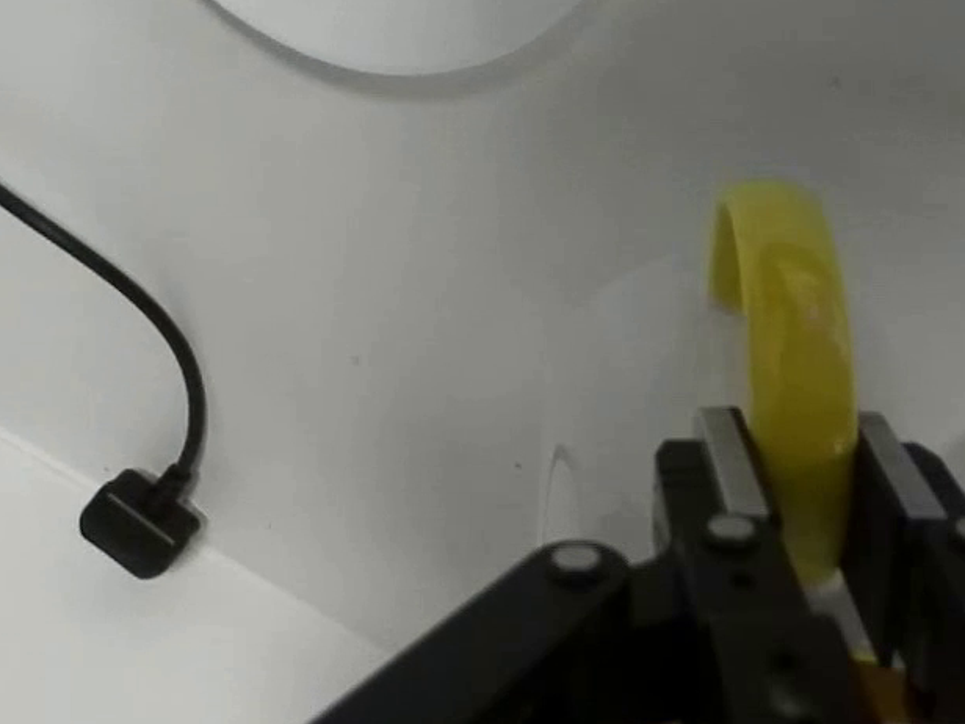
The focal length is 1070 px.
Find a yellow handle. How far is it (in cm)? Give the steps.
Pixel: (774, 265)
Edges: (751, 390), (852, 364)
Span in pixels = √((852 - 751)² + (390 - 364)²) = 104 px
Real span ≈ 1.5 cm
Distance from the camera = focal length × real span / span in pixels = 1070 × 1.5 / 104 = 15.4 cm
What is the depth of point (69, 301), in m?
0.496
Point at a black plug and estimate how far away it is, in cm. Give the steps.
Pixel: (140, 524)
Edges: (111, 558), (179, 471)
Span in pixels = √((179 - 111)² + (558 - 471)²) = 110 px
Real span ≈ 5.6 cm
Distance from the camera = focal length × real span / span in pixels = 1070 × 5.6 / 110 = 54.5 cm
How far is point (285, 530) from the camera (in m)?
0.548
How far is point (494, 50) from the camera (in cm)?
31.8
